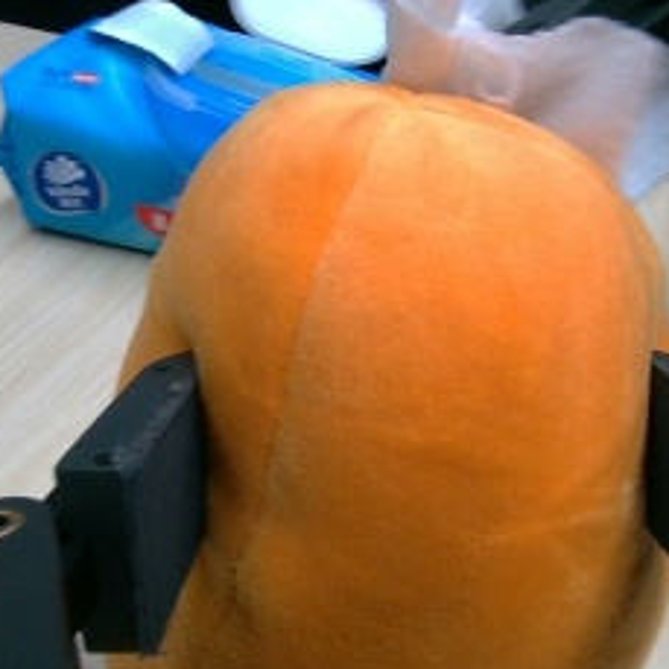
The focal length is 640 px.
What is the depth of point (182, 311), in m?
0.089
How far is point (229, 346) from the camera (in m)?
0.080
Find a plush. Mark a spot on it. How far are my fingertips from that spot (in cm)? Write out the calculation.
Where the fingertips would meet: pixel (393, 320), depth ≈ 10.8 cm
Plush: pixel (419, 334), depth ≈ 7.2 cm
Forward = object depth − fingertip depth = 7.2 − 10.8 = -3.6 cm
Right of the fingertips ≈ 0.1 cm
Down from the fingertips ≈ 0.3 cm
Straight-line distance = √(forward² + right² + down²) = √((-3.6)² + 0.1² + 0.3²) = 3.6 cm
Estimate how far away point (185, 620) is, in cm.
8.4
